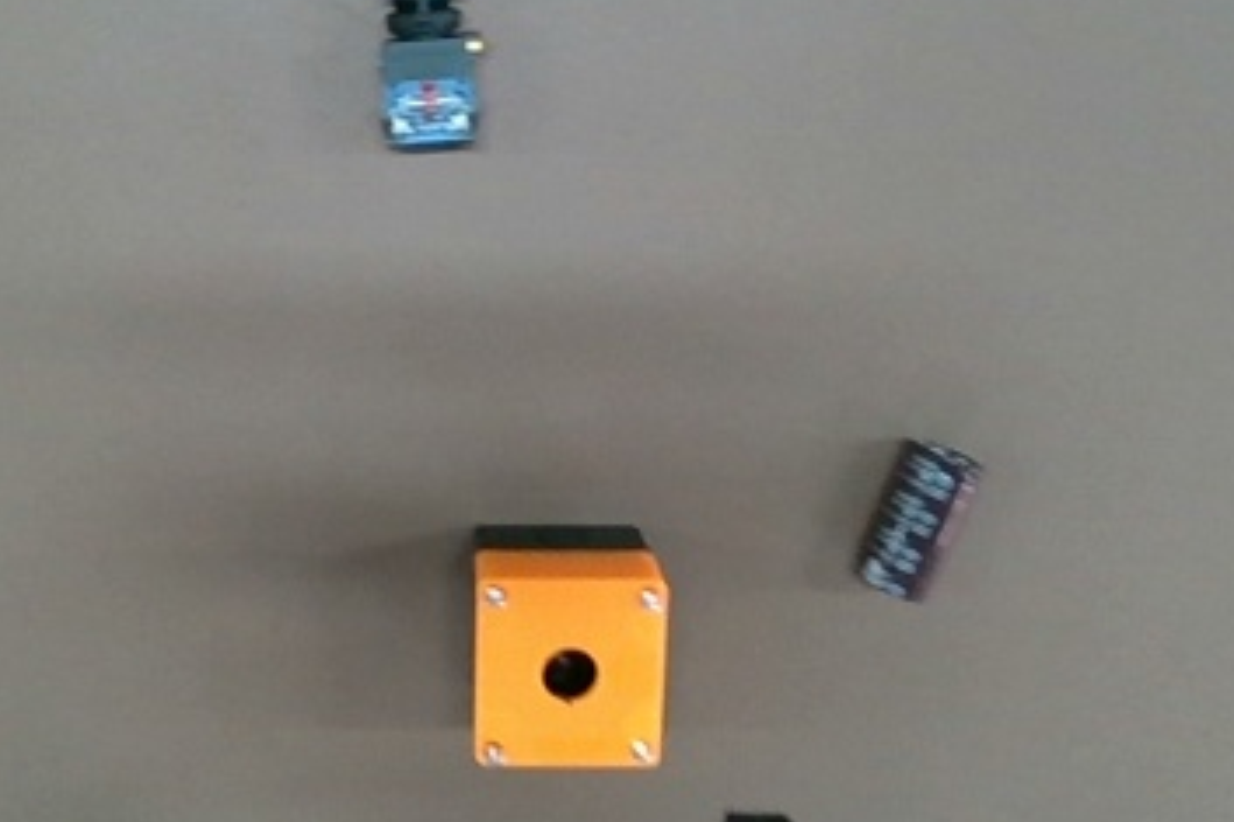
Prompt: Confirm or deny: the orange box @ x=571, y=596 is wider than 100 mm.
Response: Nope.

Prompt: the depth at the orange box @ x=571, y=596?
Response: Roughly 515 mm.

